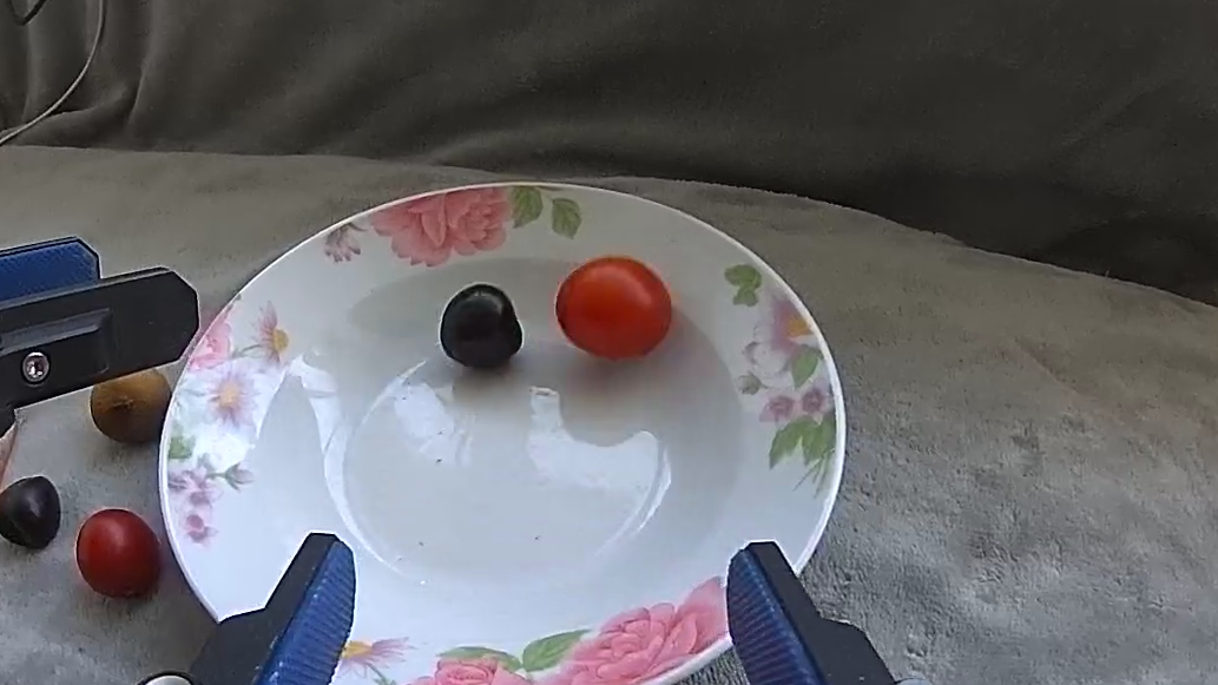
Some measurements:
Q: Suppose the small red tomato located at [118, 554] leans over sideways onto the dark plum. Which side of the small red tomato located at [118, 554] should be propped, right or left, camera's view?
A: right
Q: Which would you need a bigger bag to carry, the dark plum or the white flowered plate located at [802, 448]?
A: the white flowered plate
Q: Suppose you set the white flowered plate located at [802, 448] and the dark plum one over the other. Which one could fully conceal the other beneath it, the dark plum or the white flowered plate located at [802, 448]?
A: the white flowered plate
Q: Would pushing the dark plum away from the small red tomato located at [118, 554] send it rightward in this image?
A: yes
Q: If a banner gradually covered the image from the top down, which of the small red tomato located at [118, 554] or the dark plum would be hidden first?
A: the dark plum
